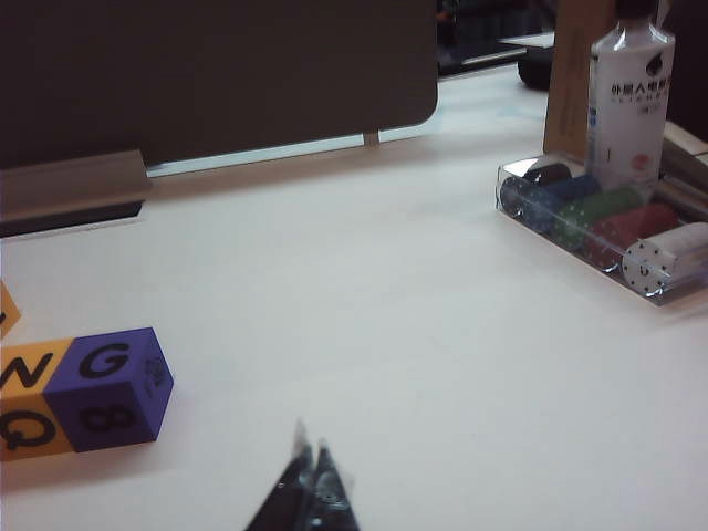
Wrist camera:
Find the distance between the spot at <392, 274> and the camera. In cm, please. About 45.1 cm.
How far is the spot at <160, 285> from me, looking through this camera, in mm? About 471 mm.
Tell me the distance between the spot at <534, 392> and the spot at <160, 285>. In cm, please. About 33.9 cm.
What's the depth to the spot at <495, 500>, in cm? About 25.9 cm.
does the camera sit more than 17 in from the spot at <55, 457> No.
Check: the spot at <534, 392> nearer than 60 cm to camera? Yes.
